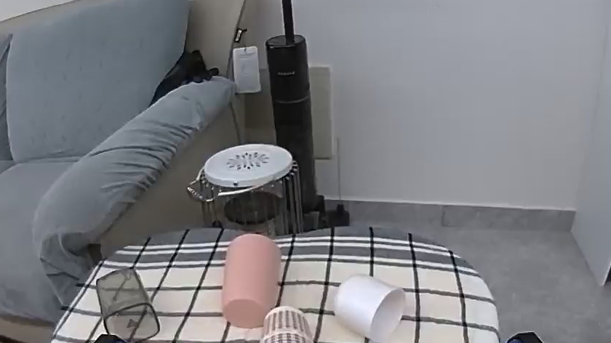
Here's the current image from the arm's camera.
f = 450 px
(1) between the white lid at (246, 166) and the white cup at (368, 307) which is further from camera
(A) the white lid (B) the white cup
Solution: (A)
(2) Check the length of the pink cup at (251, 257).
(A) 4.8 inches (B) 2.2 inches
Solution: (A)
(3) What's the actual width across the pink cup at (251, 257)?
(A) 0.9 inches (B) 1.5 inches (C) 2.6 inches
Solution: (C)
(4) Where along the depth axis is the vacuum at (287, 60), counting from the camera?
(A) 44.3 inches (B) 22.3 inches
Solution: (A)
